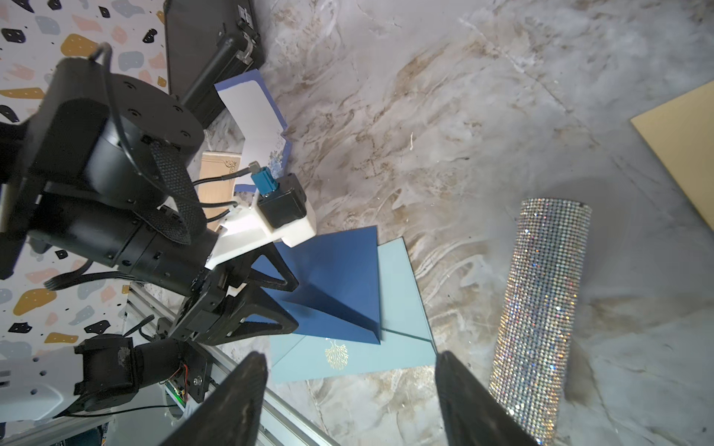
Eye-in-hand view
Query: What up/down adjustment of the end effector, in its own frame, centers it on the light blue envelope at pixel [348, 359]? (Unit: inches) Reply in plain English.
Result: The TCP, moving up or down in the gripper frame to center on the light blue envelope at pixel [348, 359], needs to go 6 in down.
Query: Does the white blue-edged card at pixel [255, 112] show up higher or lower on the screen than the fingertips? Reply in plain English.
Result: The white blue-edged card at pixel [255, 112] is higher in the picture.
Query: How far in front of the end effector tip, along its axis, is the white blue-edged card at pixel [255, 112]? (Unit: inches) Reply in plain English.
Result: The white blue-edged card at pixel [255, 112] is 13 in ahead.
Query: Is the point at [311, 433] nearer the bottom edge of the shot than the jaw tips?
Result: Yes.
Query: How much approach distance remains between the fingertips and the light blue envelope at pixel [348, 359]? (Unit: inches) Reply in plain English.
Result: 5 in or so.
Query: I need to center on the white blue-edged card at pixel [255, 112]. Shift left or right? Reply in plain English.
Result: Going by the photo, left.
